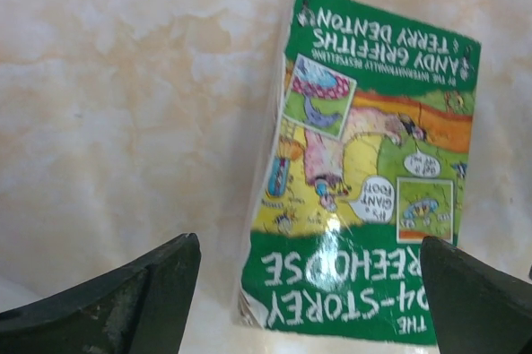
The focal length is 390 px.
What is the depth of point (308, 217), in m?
0.215
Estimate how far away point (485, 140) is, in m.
0.275
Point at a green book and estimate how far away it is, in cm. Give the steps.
Location: (362, 185)
Opposite edges: (334, 334), (395, 15)
Apparent size = sqrt((395 - 334)^2 + (334 - 15)^2) = 325 px
Actual size: about 19.3 cm
Depth = focal length * actual size / apparent size = 390 * 19.3 / 325 = 23.2 cm
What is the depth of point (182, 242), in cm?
13.2
